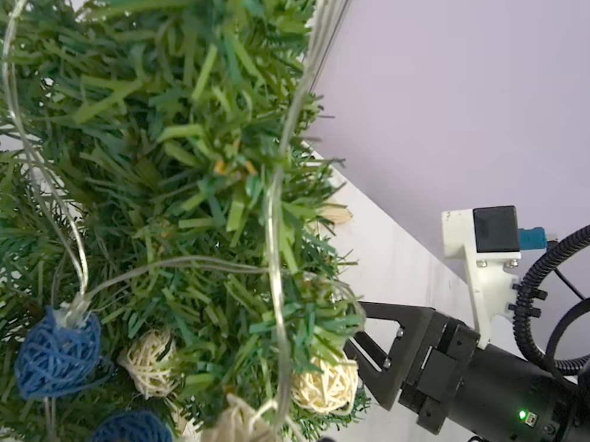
(1) what depth is the low blue ball at (x=154, y=440) at
(Unit: inches)
Solution: Approximately 5.1 inches
(2) Is the point at (x=154, y=226) or is the point at (x=568, y=368) the farther one from the camera?
Solution: The point at (x=568, y=368)
(3) how far away is the point at (x=329, y=301) from the camera in this shot
(Unit: inches)
Solution: Approximately 4.3 inches
(4) Tell me the distance between the camera and the point at (x=418, y=367). (Unit: inches)
Solution: Approximately 10.7 inches
(5) What's the distance to the point at (x=97, y=284) from the camera position (inches)?
Solution: Approximately 5.0 inches
(6) Depth of the point at (x=539, y=440) from the viewer (inches)?
Solution: Approximately 10.3 inches
(7) What distance separates the point at (x=391, y=29) from the camera (inches)?
Solution: Approximately 27.0 inches
(8) What's the spatial distance between the low blue ball at (x=154, y=440) and the point at (x=568, y=368) (inches)?
Solution: Approximately 11.1 inches
